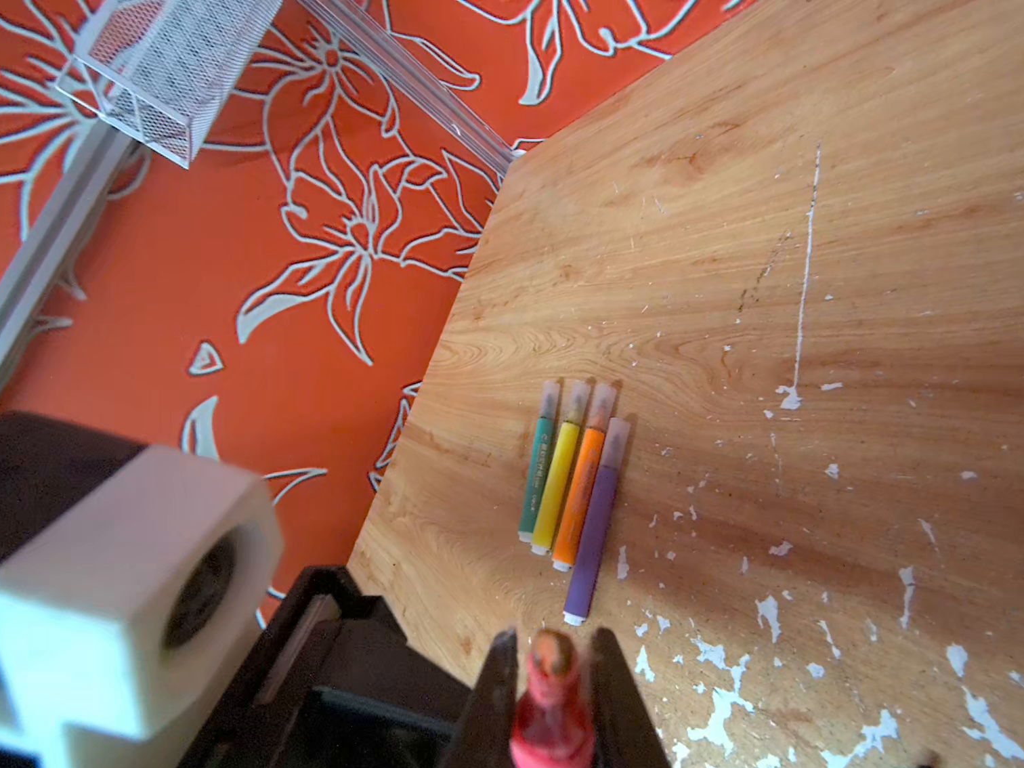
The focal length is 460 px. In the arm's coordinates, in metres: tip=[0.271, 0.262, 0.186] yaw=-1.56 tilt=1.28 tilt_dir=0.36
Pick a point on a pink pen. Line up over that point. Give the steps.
Pink pen: at (553, 737)
Spot straight below the gripper: (860, 705)
Gap right in the picture ≈ 0.019 m (measured in the arm's xy plane; from this camera angle, the point appears left of the landing spot)
Gap up in the picture ≈ -0.015 m
Picture right, in the arm's axes = (cos(yaw), sin(yaw)) = (cos(-1.56), sin(-1.56)) = (0.011, -1.000)
Picture up, in the arm's axes = (-sin(yaw), cos(yaw)) = (1.000, 0.011)
Move = gap right · picture right + gap up · picture up = 0.019 · (0.011, -1.000) + (-0.015) · (1.000, 0.011) = (-0.015, -0.019) m
New position = tip + move = (0.271, 0.262) + (-0.015, -0.019) = (0.256, 0.243) m
Length of the move = √((-0.015)² + (-0.019)²) = 0.024 m
Lined up already (within 0.02 m)? 0.024 ≥ 0.02, so no
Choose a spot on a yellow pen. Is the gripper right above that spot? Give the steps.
Yellow pen: at (567, 438)
Spot straight below the gripper: (860, 705)
Gap right in the picture ≈ -0.148 m
Gap up in the picture ≈ 0.181 m
Picture right, in the arm's axes = (cos(yaw), sin(yaw)) = (cos(-1.56), sin(-1.56)) = (0.011, -1.000)
Picture up, in the arm's axes = (-sin(yaw), cos(yaw)) = (1.000, 0.011)
Move = gap right · picture right + gap up · picture up = -0.148 · (0.011, -1.000) + 0.181 · (1.000, 0.011) = (0.179, 0.150) m
New position = tip + move = (0.271, 0.262) + (0.179, 0.150) = (0.450, 0.412) m
Length of the move = √(0.179² + 0.150²) = 0.234 m
Lined up (within 0.02 m)? 0.234 ≥ 0.02, so no
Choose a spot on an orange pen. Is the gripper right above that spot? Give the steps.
Orange pen: at (603, 399)
Spot straight below the gripper: (860, 705)
Gap right in the picture ≈ -0.109 m
Gap up in the picture ≈ 0.198 m
Picture right, in the arm's axes = (cos(yaw), sin(yaw)) = (cos(-1.56), sin(-1.56)) = (0.011, -1.000)
Picture up, in the arm's axes = (-sin(yaw), cos(yaw)) = (1.000, 0.011)
Move = gap right · picture right + gap up · picture up = -0.109 · (0.011, -1.000) + 0.198 · (1.000, 0.011) = (0.197, 0.111) m
New position = tip + move = (0.271, 0.262) + (0.197, 0.111) = (0.468, 0.373) m
Length of the move = √(0.197² + 0.111²) = 0.226 m
Lined up (within 0.02 m)? 0.226 ≥ 0.02, so no
